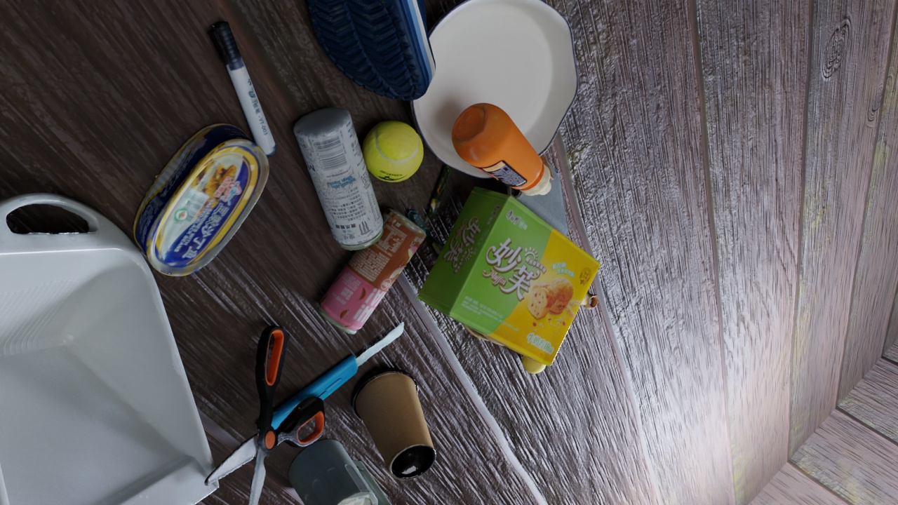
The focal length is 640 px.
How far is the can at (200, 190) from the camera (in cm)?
59.9
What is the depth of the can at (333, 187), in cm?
67.3
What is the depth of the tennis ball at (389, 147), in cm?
69.0
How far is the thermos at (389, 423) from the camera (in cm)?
84.2
